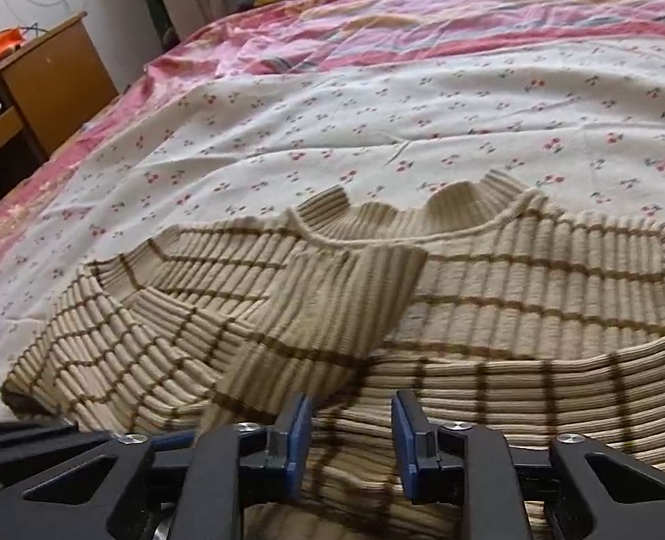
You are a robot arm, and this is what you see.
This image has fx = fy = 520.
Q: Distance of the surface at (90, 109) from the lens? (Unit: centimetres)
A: 137.8 cm.
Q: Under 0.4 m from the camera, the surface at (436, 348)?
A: Yes.
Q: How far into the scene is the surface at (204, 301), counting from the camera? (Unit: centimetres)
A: 30.6 cm.
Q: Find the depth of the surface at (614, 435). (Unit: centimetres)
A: 15.6 cm.
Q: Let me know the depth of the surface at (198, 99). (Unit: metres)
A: 0.581 m.
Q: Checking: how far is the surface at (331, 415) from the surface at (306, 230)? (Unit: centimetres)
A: 15.5 cm.
